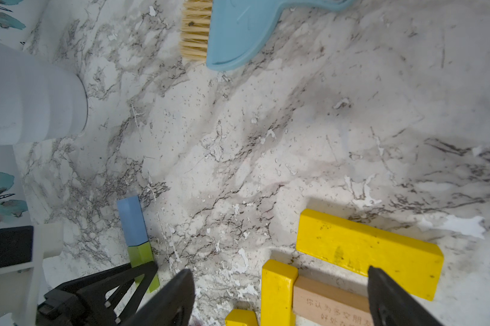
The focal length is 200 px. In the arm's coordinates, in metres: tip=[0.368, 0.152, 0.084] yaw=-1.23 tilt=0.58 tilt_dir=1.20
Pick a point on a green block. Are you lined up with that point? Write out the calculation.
Green block: pixel (139, 252)
Going straight down, the gripper lands at: (314, 231)
Error right in the picture ≈ -0.233 m
Error up in the picture ≈ -0.071 m
Picture right, in the arm's axes = (cos(yaw), sin(yaw)) = (cos(-1.23), sin(-1.23)) = (0.334, -0.942)
Picture up, in the arm's axes = (-sin(yaw), cos(yaw)) = (0.942, 0.334)
Move = error right * picture right + error up * picture up = -0.233 * (0.334, -0.942) + (-0.071) * (0.942, 0.334) = (-0.145, 0.196) m
Target = tip + move = (0.368, 0.152) + (-0.145, 0.196) = (0.223, 0.348) m
Distance to move = sqrt((-0.145)^2 + 0.196^2) = 0.244 m
Lined up (within 0.02 m)? 0.244 >= 0.02, so no
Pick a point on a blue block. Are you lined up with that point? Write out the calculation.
Blue block: pixel (129, 205)
Going straight down, the gripper lands at: (314, 231)
Error right in the picture ≈ -0.247 m
Error up in the picture ≈ -0.013 m, ignoring height (the point only appears above the landing spot because of the viewpoint)
Picture right, in the arm's axes = (cos(yaw), sin(yaw)) = (cos(-1.23), sin(-1.23)) = (0.334, -0.942)
Picture up, in the arm's axes = (-sin(yaw), cos(yaw)) = (0.942, 0.334)
Move = error right * picture right + error up * picture up = -0.247 * (0.334, -0.942) + (-0.013) * (0.942, 0.334) = (-0.095, 0.228) m
Target = tip + move = (0.368, 0.152) + (-0.095, 0.228) = (0.273, 0.380) m
Distance to move = sqrt((-0.095)^2 + 0.228^2) = 0.247 m
Lined up (within 0.02 m)? 0.247 >= 0.02, so no
